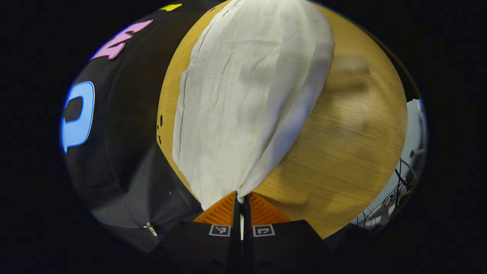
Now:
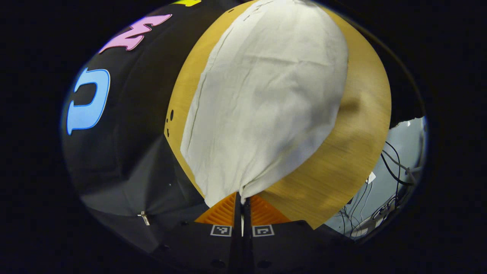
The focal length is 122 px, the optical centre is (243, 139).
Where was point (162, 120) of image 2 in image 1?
[153, 127]
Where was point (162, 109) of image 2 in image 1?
[152, 116]
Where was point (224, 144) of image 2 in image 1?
[214, 145]
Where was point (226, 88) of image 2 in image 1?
[210, 82]
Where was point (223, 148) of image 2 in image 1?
[214, 149]
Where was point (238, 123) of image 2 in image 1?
[226, 119]
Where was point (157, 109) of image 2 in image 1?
[146, 116]
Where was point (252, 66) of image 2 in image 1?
[233, 51]
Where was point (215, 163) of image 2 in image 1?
[207, 167]
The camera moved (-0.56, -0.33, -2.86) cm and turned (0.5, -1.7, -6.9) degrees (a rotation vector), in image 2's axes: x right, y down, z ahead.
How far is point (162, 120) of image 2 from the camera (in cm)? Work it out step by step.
In image 1: (153, 127)
Lens distortion: too large to triangulate
Estimated depth ~ 58.1 cm
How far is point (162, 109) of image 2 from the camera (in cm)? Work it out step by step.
In image 1: (152, 116)
Lens distortion: too large to triangulate
Estimated depth ~ 54.5 cm
